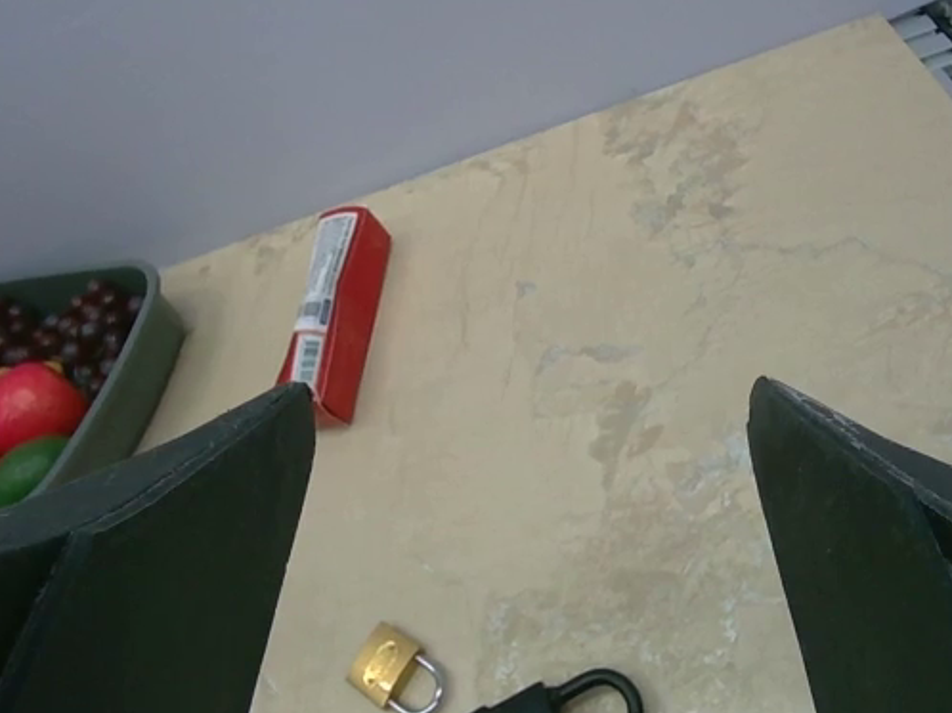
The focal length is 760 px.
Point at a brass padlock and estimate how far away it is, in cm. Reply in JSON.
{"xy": [390, 656], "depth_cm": 42.1}
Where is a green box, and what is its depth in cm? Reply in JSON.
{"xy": [109, 432], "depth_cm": 57.4}
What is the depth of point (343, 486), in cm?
51.8
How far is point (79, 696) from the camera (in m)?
0.074
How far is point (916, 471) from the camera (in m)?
0.096
